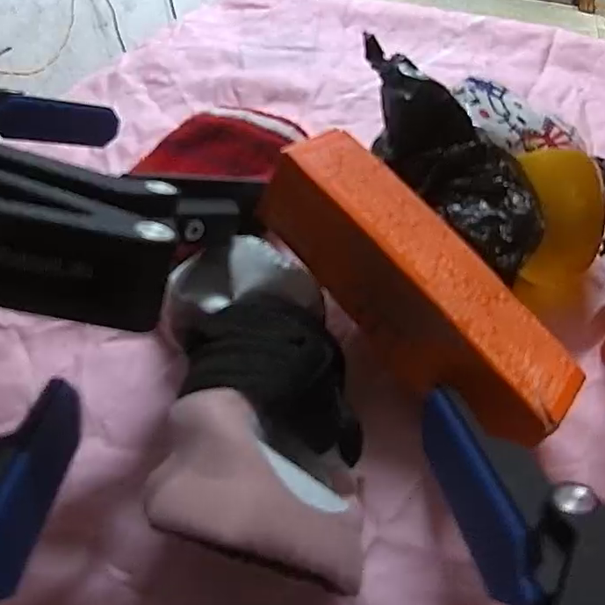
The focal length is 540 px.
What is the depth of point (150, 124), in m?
0.263
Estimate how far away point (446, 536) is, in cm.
10.7
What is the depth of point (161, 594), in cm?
11.0
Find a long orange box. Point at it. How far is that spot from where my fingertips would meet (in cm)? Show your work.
Where the fingertips would meet: pixel (254, 406), depth ~ 12.9 cm
Long orange box: pixel (438, 315), depth ~ 11.0 cm
Ahead = object depth - fingertip depth = 11.0 - 12.9 = -1.9 cm
Right of the fingertips ~ 3.9 cm
Down from the fingertips ~ -2.4 cm
Distance = sqrt(ahead**2 + right**2 + down**2) = sqrt((-1.9)**2 + 3.9**2 + (-2.4)**2) = 5.0 cm
